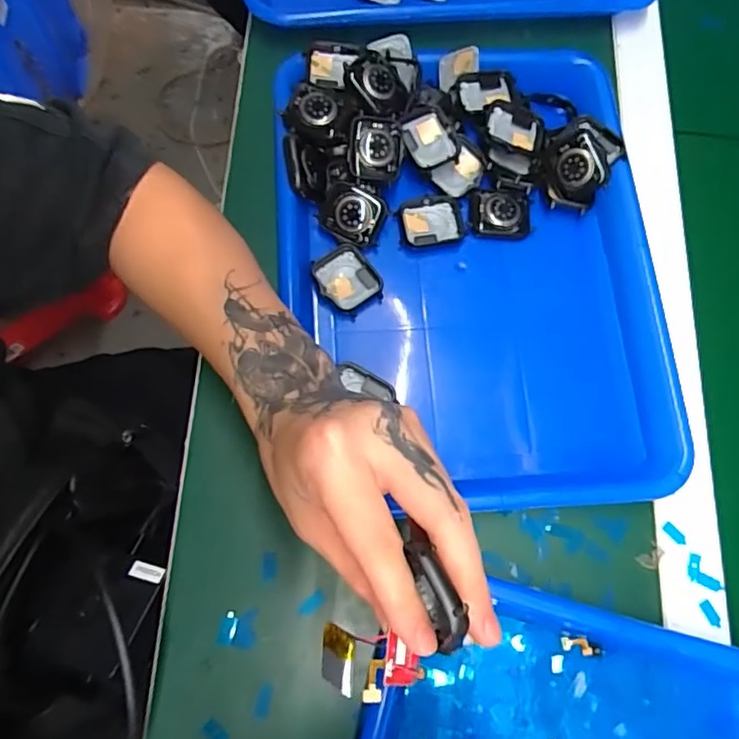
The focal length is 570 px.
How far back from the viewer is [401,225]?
40.0 cm

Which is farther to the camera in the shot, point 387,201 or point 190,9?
point 190,9

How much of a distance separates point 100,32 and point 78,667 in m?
1.282

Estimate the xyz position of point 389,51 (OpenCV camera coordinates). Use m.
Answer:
(0.014, -0.226, 0.404)

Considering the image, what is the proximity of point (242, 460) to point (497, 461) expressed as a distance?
0.163m

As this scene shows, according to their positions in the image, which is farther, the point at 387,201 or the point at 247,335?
the point at 387,201

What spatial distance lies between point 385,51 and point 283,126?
0.094 metres

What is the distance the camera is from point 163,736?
31.4cm

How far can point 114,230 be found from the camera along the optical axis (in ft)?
1.134

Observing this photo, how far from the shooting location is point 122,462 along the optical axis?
465 mm

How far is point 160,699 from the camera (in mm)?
320

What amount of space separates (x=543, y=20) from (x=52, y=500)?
1.775 feet

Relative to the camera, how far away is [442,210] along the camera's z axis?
40.5 cm

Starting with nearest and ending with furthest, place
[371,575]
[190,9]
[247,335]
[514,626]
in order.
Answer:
[371,575] → [247,335] → [514,626] → [190,9]

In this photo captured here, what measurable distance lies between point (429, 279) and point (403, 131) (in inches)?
4.21

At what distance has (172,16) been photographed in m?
1.275

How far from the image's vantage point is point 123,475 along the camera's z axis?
1.498 feet

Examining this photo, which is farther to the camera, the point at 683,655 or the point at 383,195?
the point at 383,195

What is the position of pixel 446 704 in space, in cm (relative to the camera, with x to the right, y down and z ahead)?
(4.3, 19.0, 32.3)

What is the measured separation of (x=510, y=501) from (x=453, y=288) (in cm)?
15.3

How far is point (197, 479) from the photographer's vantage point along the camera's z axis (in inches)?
14.01

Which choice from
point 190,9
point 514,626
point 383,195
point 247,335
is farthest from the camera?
point 190,9

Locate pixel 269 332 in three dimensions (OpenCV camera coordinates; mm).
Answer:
(-53, -20, 303)
